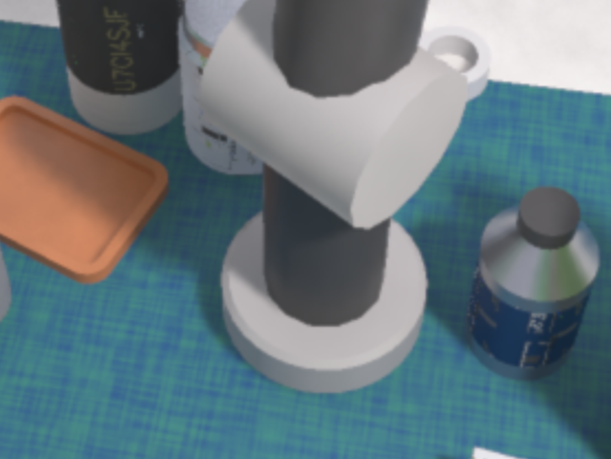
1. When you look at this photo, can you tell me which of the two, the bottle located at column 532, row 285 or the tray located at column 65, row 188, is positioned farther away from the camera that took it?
Probably the tray.
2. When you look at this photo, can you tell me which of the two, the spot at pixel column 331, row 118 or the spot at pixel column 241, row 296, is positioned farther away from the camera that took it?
Probably the spot at pixel column 241, row 296.
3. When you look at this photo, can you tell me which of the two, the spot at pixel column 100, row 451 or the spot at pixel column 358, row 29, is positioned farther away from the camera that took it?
Probably the spot at pixel column 100, row 451.
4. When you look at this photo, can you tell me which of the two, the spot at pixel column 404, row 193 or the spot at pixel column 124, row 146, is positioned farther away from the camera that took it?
Probably the spot at pixel column 124, row 146.
